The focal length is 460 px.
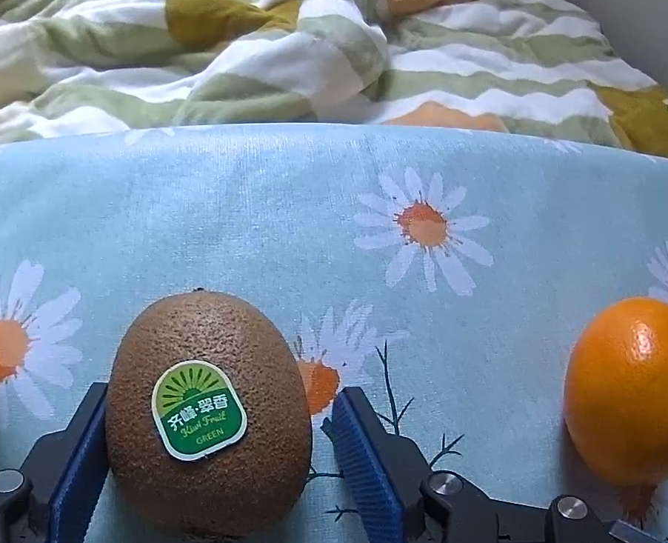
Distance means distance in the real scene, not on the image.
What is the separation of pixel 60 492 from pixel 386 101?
48.8cm

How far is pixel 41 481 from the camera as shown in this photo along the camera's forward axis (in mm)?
65

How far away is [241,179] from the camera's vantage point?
0.163m

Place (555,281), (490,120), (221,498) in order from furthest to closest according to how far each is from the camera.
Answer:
(490,120) → (555,281) → (221,498)

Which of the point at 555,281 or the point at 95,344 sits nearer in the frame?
the point at 95,344

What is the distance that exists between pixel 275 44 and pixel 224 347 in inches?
14.19

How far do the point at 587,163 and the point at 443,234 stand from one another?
0.357 ft

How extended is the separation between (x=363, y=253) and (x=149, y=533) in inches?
4.31

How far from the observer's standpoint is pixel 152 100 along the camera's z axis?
0.429 metres

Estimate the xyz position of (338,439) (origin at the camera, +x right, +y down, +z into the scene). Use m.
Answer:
(0.003, 0.044, 0.115)

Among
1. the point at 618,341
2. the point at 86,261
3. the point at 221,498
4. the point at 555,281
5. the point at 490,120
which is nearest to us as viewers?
the point at 221,498

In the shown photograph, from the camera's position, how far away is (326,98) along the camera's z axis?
40.1 cm

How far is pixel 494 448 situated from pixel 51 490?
12.0cm

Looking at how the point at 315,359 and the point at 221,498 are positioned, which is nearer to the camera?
the point at 221,498

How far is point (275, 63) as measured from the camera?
37.3 centimetres

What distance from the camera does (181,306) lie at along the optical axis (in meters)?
0.104

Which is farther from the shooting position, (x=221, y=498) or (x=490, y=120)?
(x=490, y=120)

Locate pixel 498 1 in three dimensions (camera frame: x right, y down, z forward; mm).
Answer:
(310, -450, 651)

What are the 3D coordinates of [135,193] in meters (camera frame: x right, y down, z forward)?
(-0.071, -0.029, 0.153)

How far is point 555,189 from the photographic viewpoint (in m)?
0.188

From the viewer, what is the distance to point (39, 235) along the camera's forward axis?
13.8 centimetres

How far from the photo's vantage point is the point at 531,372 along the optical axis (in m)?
0.142
